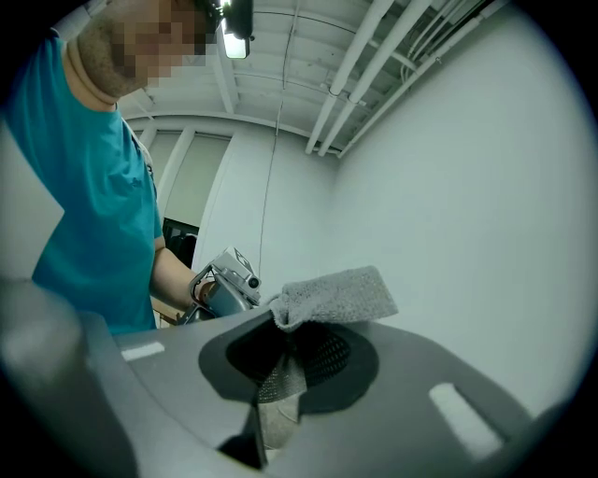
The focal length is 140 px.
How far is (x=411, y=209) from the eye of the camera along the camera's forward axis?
59.3 centimetres

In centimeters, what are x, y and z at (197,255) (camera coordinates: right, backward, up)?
(-119.4, -152.1, -24.3)

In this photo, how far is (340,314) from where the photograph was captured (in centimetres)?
6.5

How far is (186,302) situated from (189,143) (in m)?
2.554

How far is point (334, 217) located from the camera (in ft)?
5.178

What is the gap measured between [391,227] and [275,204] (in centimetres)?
130.6

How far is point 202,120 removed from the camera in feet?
5.041

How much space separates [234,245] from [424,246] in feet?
5.626

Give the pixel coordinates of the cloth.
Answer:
(337, 293)

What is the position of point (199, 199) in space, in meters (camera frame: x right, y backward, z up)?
(-1.305, -1.682, 0.493)

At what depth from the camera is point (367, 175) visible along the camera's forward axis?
1.066m

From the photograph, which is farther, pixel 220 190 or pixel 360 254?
pixel 220 190

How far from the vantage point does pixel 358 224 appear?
1.065 meters

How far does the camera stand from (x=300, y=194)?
174.7cm

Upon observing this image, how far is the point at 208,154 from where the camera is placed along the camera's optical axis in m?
1.714

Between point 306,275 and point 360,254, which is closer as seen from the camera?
point 360,254

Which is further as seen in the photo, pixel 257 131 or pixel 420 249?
pixel 257 131

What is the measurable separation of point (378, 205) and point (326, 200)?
973mm
